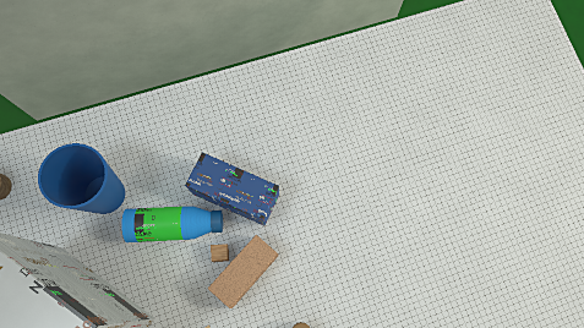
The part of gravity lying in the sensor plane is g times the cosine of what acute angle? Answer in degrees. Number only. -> 75
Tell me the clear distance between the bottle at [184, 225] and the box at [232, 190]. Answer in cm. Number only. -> 0.6
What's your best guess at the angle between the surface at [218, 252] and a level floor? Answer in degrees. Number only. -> 0
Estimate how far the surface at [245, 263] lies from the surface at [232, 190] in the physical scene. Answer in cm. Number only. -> 9.6
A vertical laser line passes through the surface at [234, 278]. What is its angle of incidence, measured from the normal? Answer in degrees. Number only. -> 0
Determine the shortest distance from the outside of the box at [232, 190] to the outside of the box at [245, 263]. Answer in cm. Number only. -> 1.8
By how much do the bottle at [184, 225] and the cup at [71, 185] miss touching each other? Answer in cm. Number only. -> 1.5
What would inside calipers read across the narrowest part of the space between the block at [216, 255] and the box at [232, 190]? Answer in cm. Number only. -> 4.4
